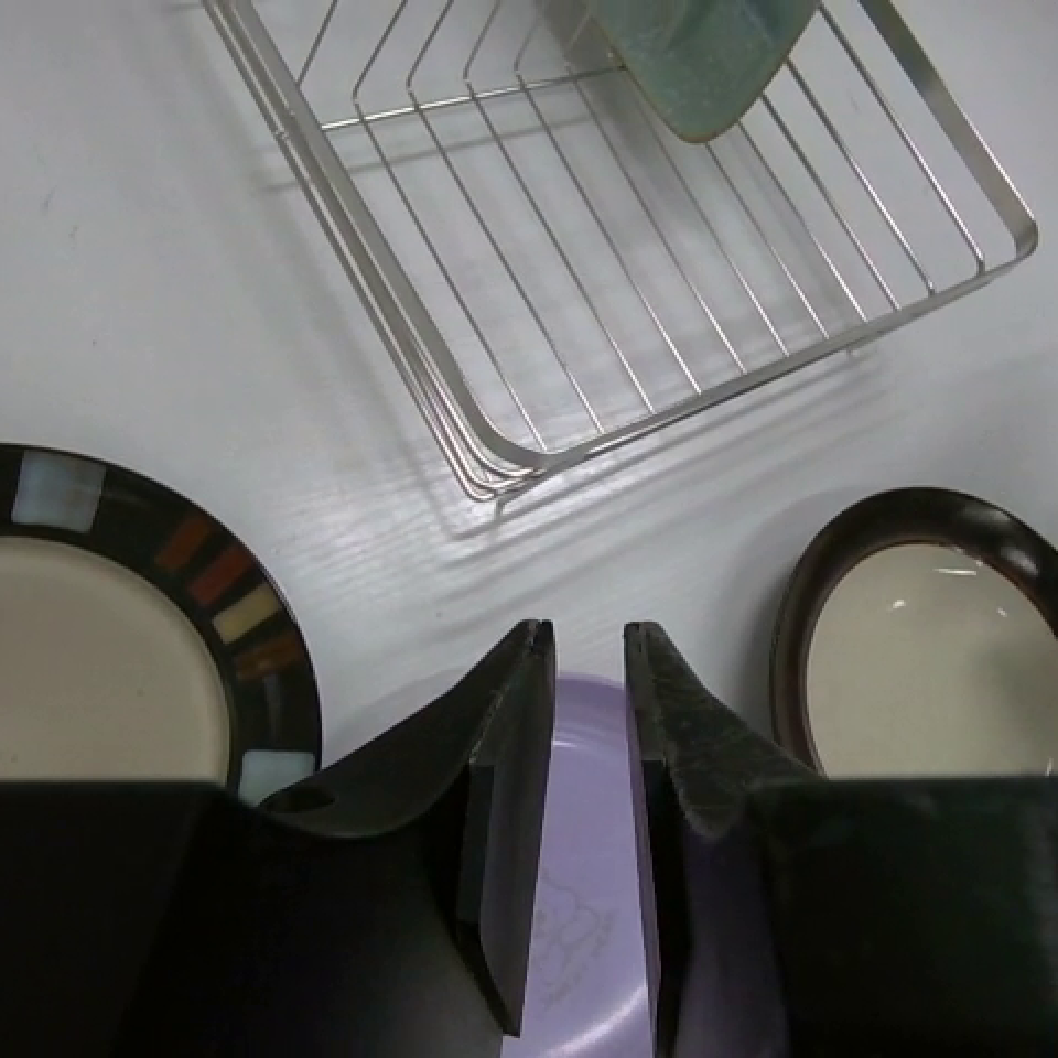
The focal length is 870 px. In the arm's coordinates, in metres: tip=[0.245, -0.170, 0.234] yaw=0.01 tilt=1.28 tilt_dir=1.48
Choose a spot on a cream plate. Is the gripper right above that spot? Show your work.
Cream plate: pixel (40, 662)
Spot straight below the gripper: (423, 774)
Offset right in the picture: about -0.140 m
Offset up in the picture: about 0.032 m
Picture right, in the arm's axes = (cos(yaw), sin(yaw)) = (cos(0.01), sin(0.01)) = (1.000, 0.010)
Picture up, in the arm's axes = (-sin(yaw), cos(yaw)) = (-0.010, 1.000)
Move = offset right * picture right + offset up * picture up = -0.140 * (1.000, 0.010) + 0.032 * (-0.010, 1.000) = (-0.140, 0.031) m
Goal = tip + move = (0.245, -0.170) + (-0.140, 0.031) = (0.105, -0.139) m
Length of the move = sqrt((-0.140)^2 + 0.031^2) = 0.143 m
Lined up (within 0.02 m)? 0.143 >= 0.02, so no
